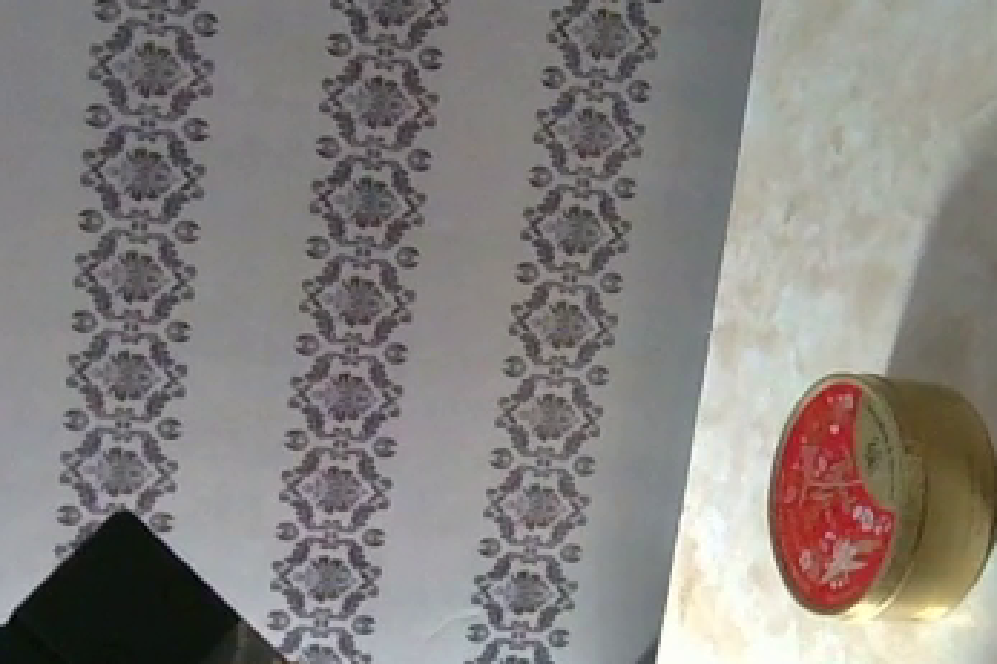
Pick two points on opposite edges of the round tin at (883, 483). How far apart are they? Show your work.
Real size ≈ 9.0 cm
Edges: (883, 377), (883, 616)
Size in pixels = 616 − 377 = 239 px
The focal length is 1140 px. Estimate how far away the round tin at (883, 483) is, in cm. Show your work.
Distance from the camera = focal length × real size / size in pixels = 1140 × 9.0 / 239 = 42.9 cm
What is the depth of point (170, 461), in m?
0.700
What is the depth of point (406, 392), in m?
0.717
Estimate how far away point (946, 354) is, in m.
0.450
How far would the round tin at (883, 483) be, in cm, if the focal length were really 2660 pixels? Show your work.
Distance from the camera = focal length × real size / size in pixels = 2660 × 9.0 / 239 = 100.2 cm
